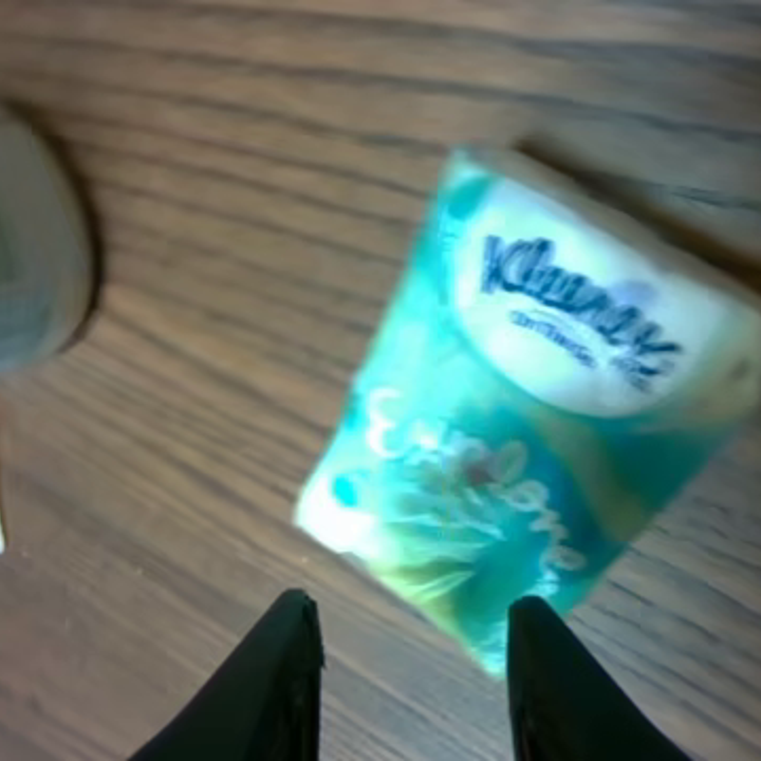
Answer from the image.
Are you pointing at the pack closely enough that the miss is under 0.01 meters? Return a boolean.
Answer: False
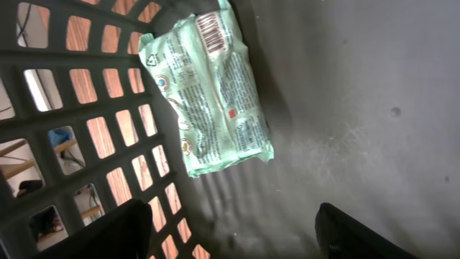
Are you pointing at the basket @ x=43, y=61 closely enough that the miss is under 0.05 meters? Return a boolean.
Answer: False
